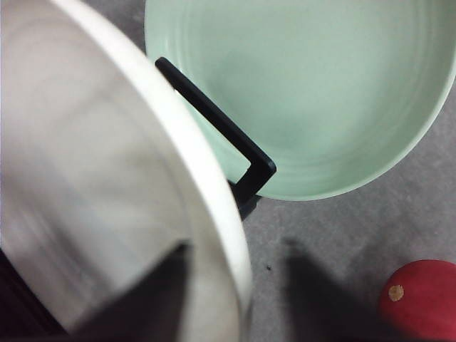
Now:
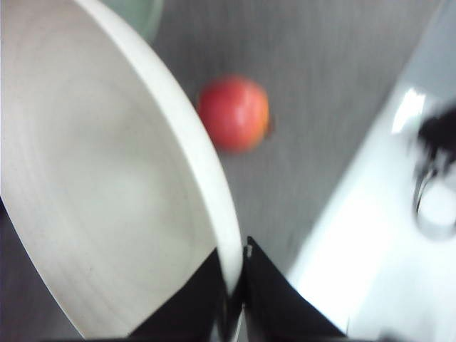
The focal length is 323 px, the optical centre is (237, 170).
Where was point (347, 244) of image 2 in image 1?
out of view
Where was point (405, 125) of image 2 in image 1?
out of view
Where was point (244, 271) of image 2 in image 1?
on the gripper
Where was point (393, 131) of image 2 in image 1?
out of view
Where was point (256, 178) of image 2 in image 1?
out of view
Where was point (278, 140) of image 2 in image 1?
out of view
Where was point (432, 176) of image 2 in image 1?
out of view
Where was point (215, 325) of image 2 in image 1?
on the gripper
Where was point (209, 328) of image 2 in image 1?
on the gripper
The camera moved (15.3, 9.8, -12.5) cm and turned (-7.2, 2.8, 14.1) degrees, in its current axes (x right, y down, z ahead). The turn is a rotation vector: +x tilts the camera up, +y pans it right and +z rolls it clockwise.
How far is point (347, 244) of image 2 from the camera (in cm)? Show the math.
Same point in image 1: out of view, so can't triangulate
Estimated depth ≈ 40.8 cm
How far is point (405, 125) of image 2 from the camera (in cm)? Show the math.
Same point in image 1: out of view, so can't triangulate
Estimated depth ≈ 45.3 cm
